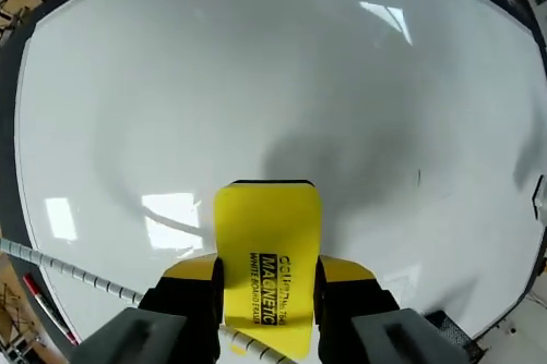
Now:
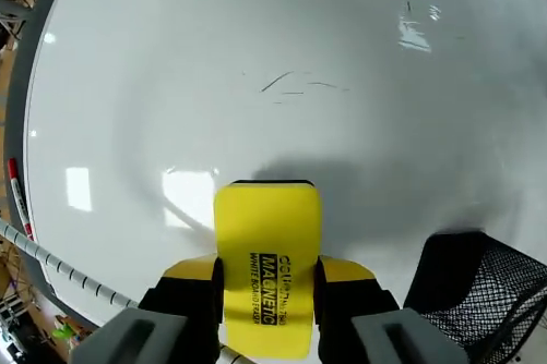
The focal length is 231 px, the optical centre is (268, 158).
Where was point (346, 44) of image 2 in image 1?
[359, 240]
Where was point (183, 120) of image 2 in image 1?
hidden
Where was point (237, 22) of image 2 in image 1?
hidden
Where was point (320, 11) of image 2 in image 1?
[341, 213]
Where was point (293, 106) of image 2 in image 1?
hidden
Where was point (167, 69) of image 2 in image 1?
hidden
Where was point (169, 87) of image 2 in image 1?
hidden
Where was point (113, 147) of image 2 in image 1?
hidden
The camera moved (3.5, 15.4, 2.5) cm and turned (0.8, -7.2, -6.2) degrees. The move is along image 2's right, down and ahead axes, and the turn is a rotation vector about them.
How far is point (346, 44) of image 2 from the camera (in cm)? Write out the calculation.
Match in image 1: (359, 240)
Lens distortion: too large to triangulate
Depth by eye ~ 13.4 cm
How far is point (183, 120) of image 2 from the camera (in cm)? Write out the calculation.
Match in image 1: hidden, so can't triangulate
Depth by eye ~ 14.8 cm
